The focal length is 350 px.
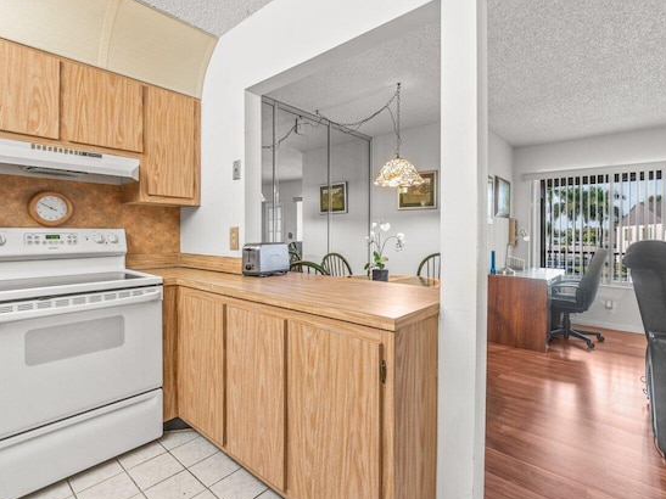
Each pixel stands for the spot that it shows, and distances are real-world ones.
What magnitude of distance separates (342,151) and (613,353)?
378 cm

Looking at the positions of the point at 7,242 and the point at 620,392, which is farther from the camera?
the point at 620,392

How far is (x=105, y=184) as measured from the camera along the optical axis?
7.54ft

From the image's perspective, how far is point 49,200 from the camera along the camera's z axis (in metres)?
2.03

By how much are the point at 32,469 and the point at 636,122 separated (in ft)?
19.1

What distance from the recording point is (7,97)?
5.61 ft

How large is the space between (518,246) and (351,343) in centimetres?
485

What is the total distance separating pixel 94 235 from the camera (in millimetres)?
2156

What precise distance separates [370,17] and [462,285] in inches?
45.8

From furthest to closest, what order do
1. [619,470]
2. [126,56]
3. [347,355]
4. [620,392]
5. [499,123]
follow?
[499,123], [620,392], [126,56], [619,470], [347,355]

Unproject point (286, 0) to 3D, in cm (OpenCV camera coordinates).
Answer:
(-24, -131, 185)

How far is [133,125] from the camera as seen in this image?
2133 millimetres

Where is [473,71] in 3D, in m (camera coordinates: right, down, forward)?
(0.47, -0.60, 1.19)

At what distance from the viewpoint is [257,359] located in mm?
1476

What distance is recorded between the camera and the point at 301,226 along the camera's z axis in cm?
487

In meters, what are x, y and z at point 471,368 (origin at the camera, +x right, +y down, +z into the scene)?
(0.47, 0.40, 1.21)

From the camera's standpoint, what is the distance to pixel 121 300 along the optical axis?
1.72 metres

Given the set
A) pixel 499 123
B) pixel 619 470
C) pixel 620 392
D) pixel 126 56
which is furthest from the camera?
pixel 499 123

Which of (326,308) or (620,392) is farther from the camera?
(620,392)

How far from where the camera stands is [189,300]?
1.88 m

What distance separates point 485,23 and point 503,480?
1.93m

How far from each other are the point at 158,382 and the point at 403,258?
3403mm

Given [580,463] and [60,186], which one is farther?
[60,186]
